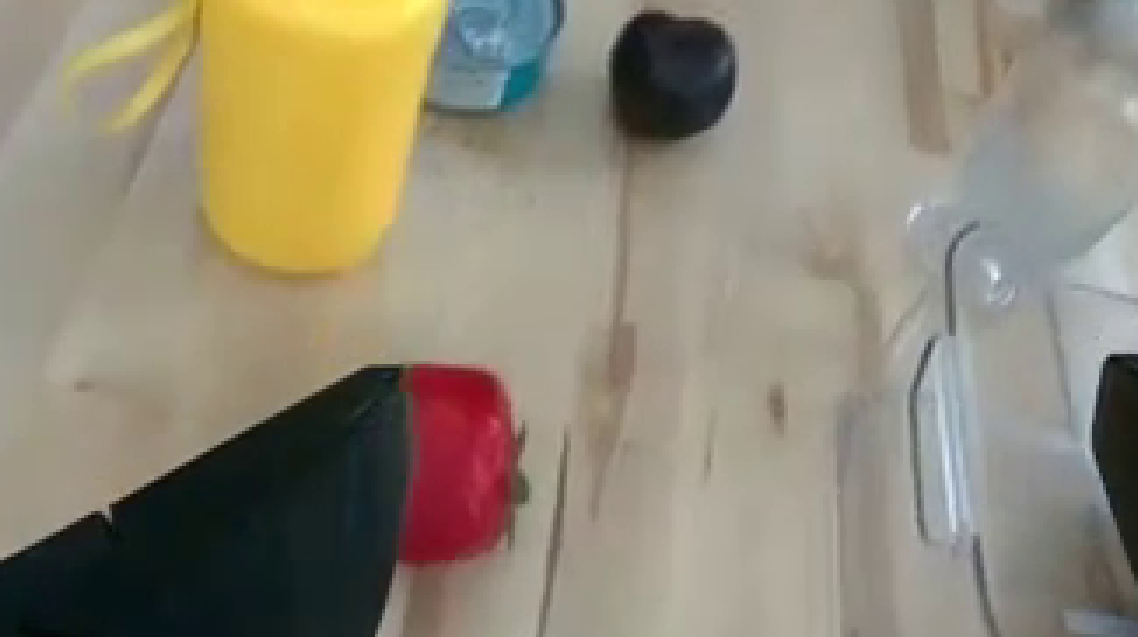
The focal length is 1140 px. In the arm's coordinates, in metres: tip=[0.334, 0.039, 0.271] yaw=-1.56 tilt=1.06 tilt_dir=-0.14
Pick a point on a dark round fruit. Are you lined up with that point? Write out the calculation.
Dark round fruit: pixel (674, 68)
Going straight down, the gripper lands: below the picture
Error right in the picture ~ 0.052 m
Error up in the picture ~ 0.304 m
Picture right, in the arm's axes = (cos(yaw), sin(yaw)) = (cos(-1.56), sin(-1.56)) = (0.011, -1.000)
Picture up, in the arm's axes = (-sin(yaw), cos(yaw)) = (1.000, 0.011)
Move = error right * picture right + error up * picture up = 0.052 * (0.011, -1.000) + 0.304 * (1.000, 0.011) = (0.305, -0.049) m
Goal = tip + move = (0.334, 0.039) + (0.305, -0.049) = (0.639, -0.010) m
Length of the move = sqrt(0.305**2 + (-0.049)**2) = 0.309 m
Lined up (within 0.02 m)? 0.309 >= 0.02, so no
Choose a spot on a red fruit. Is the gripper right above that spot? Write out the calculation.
Red fruit: pixel (463, 495)
Going straight down, the gripper lands: below the picture
Error right in the picture ~ -0.012 m
Error up in the picture ~ 0.096 m
Picture right, in the arm's axes = (cos(yaw), sin(yaw)) = (cos(-1.56), sin(-1.56)) = (0.011, -1.000)
Picture up, in the arm's axes = (-sin(yaw), cos(yaw)) = (1.000, 0.011)
Move = error right * picture right + error up * picture up = -0.012 * (0.011, -1.000) + 0.096 * (1.000, 0.011) = (0.096, 0.013) m
Goal = tip + move = (0.334, 0.039) + (0.096, 0.013) = (0.430, 0.052) m
Length of the move = sqrt(0.096**2 + 0.013**2) = 0.097 m
Lined up (within 0.02 m)? 0.097 >= 0.02, so no
